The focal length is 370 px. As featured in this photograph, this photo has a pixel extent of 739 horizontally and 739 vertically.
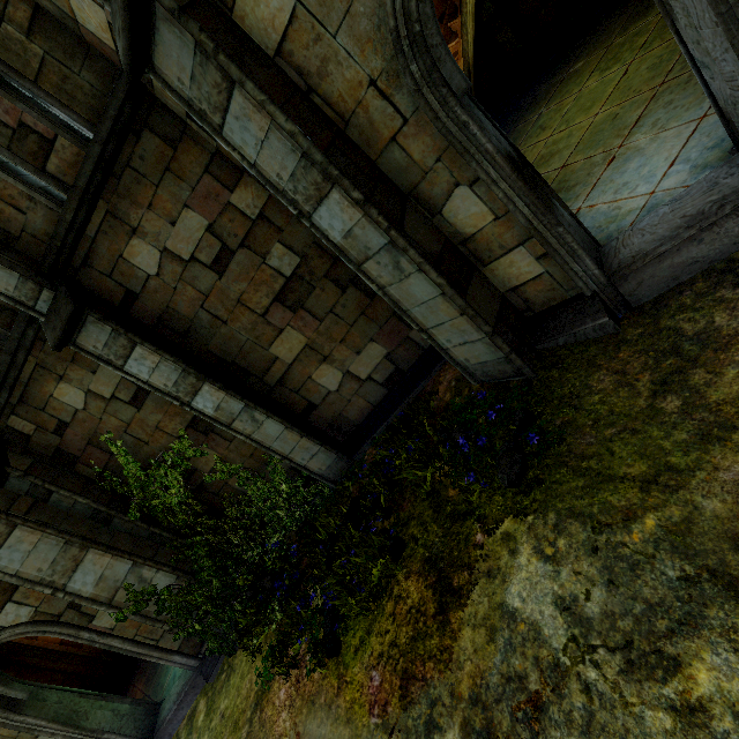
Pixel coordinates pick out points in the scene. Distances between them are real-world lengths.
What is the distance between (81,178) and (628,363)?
287 inches

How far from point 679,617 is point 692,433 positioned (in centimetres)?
142

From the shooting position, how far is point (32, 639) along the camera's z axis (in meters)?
11.4

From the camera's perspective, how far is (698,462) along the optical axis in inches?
116

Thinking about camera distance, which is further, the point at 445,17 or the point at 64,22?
the point at 445,17

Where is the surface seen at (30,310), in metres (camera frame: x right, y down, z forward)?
(-5.11, -0.90, 5.57)

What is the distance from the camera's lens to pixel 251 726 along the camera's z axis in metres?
5.45

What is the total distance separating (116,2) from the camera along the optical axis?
3.15m

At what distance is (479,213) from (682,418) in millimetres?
2743

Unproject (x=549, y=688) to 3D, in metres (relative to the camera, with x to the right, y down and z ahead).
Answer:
(1.37, 2.43, 2.81)

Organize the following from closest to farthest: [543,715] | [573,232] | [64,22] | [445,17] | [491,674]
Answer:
1. [543,715]
2. [491,674]
3. [573,232]
4. [64,22]
5. [445,17]

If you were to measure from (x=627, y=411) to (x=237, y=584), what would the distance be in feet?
24.5

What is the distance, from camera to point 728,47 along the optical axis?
288 centimetres

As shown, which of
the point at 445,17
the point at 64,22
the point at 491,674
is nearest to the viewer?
the point at 491,674

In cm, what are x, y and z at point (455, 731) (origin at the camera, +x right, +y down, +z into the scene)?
(74, 312, 319)

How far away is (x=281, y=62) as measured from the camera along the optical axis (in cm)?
353

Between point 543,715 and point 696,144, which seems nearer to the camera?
point 543,715

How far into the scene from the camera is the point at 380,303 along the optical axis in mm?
6203

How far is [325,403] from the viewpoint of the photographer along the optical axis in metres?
6.97

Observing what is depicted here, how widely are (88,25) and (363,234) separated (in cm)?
406

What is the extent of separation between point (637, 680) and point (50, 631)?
905 cm

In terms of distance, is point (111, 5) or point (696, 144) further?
point (696, 144)

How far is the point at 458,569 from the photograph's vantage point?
3.99 meters
